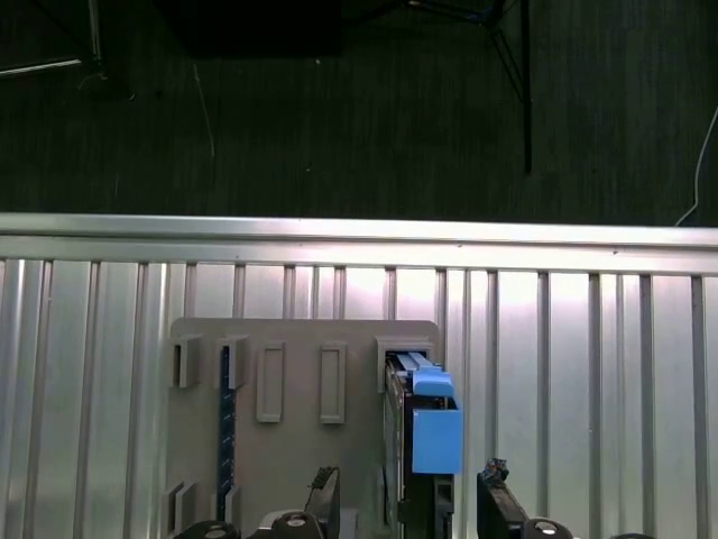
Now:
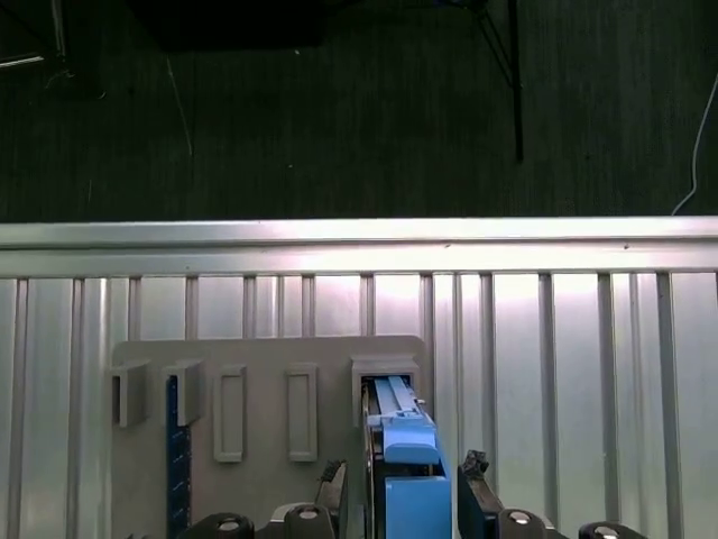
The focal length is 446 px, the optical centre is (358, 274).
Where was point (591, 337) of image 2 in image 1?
[582, 327]
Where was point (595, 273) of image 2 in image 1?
[586, 273]
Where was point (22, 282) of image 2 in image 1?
[95, 264]
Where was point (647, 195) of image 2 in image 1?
[650, 209]
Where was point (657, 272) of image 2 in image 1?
[641, 274]
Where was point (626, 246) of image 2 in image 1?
[615, 251]
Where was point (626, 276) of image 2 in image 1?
[613, 277]
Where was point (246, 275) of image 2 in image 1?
[286, 265]
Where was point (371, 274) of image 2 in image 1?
[394, 268]
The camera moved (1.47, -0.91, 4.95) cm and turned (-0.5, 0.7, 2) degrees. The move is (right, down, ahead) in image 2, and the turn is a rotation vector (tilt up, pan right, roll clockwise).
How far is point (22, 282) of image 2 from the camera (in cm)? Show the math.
In image 1: (95, 264)
Lens distortion: small
Without the rotation = (95, 264) rotated by (0.5, -0.7, -2) degrees = (87, 269)
Disparity in x = 87 - 22 = 65 px
Pixels from centre = 87 - 358 = -271 px
Depth = (focal length * move right - pixels from centre * move ahead) / disparity = (446 * 1.47 - (-271) * 4.95) / 65 = (655.62 - (-1341.45)) / 65 = 1997.07 / 65 = 30.7 cm
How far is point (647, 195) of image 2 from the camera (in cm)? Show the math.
In image 1: (650, 209)
Lens distortion: small
Without the rotation = (650, 209) rotated by (0.5, -0.7, -2) degrees = (640, 196)
Disparity in x = 640 - 647 = -7 px, too small to triangulate
Depth ≈ 108.3 cm
